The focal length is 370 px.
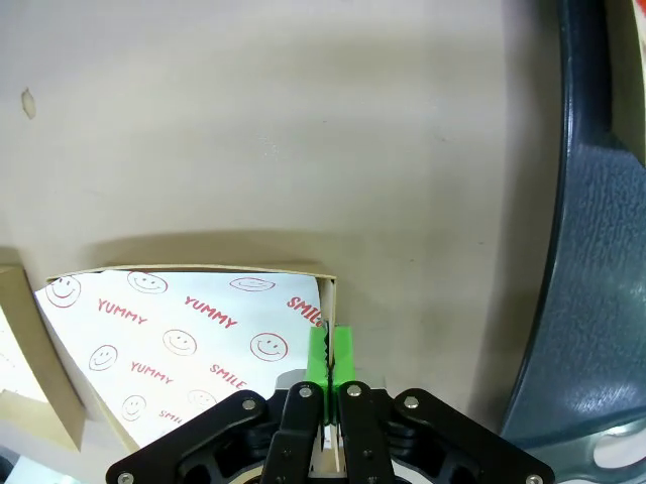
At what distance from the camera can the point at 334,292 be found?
0.153 metres

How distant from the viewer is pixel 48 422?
0.210m

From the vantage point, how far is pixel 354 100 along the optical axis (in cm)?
12.4

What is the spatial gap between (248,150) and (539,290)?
0.462 feet

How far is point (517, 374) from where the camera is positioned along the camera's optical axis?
0.162 meters

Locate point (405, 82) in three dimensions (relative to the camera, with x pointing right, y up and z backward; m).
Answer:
(0.029, 0.060, -0.120)

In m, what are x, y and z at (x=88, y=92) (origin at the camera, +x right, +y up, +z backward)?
(-0.103, 0.069, -0.126)

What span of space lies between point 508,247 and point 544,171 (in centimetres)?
3.6

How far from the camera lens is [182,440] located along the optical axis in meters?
0.084

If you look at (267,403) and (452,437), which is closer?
(452,437)

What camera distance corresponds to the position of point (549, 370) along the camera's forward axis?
0.522ft

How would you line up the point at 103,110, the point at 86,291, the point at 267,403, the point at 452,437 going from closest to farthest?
the point at 452,437 → the point at 267,403 → the point at 103,110 → the point at 86,291

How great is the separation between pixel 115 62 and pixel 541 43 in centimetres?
17.1

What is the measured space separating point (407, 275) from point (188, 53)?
126mm

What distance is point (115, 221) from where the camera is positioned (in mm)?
150

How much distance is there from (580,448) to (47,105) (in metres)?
0.378

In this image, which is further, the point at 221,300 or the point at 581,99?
the point at 221,300

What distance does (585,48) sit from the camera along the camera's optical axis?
9.9 centimetres

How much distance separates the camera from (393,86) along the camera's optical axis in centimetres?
12.1

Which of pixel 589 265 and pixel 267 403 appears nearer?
pixel 267 403

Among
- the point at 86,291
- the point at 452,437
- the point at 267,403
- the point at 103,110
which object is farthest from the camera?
the point at 86,291

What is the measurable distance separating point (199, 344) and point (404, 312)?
0.311 feet

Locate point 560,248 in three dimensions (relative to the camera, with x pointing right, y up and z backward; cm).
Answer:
(10.0, 0.1, -13.3)
